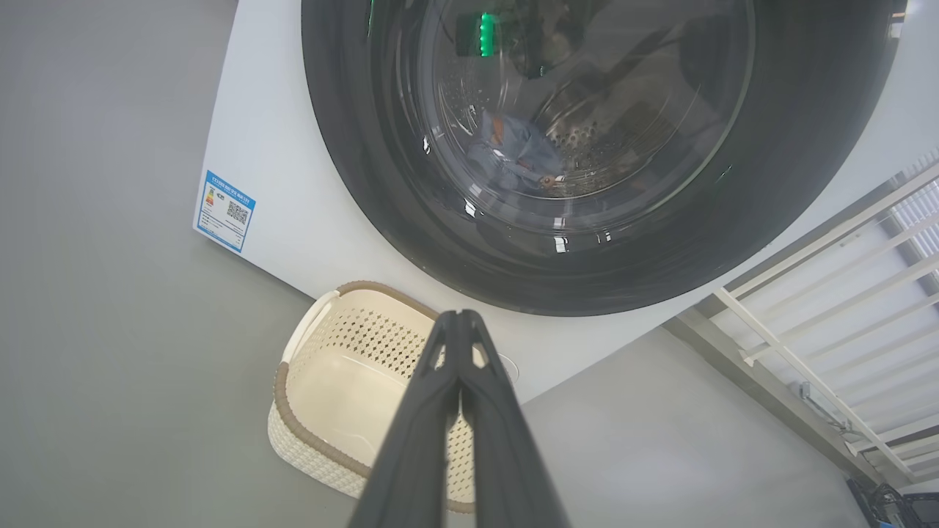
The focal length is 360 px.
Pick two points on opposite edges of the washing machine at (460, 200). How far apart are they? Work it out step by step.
Real span ≈ 78.6 cm
Edges: (196, 200), (855, 200)
Span in the image = 855 - 196 = 659 px
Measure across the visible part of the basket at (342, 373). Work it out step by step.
Real span ≈ 24.0 cm
Edges: (301, 470), (381, 284)
Span in the image = √((381 - 301)² + (470 - 284)²) = 202 px
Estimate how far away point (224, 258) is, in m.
0.530
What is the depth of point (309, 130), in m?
0.390
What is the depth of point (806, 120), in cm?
29.3
